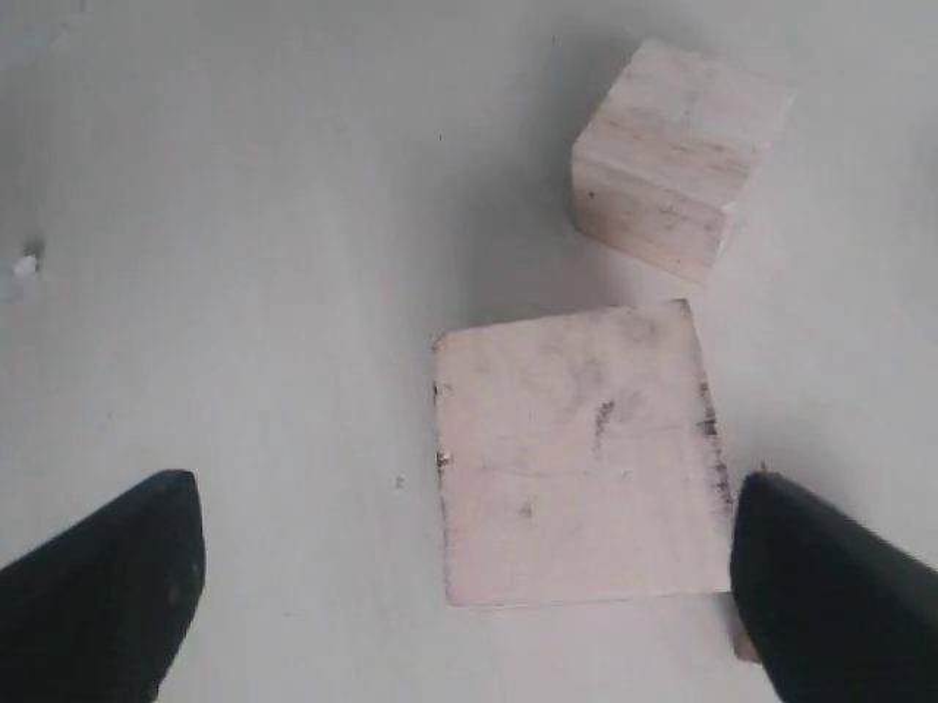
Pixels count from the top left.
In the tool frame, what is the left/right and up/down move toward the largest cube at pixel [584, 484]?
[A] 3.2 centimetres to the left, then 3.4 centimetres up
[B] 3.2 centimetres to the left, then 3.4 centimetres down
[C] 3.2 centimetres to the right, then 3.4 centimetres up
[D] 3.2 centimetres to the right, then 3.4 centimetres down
[D] 3.2 centimetres to the right, then 3.4 centimetres down
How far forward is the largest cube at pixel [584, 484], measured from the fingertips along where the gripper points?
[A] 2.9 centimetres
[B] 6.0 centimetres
[B] 6.0 centimetres
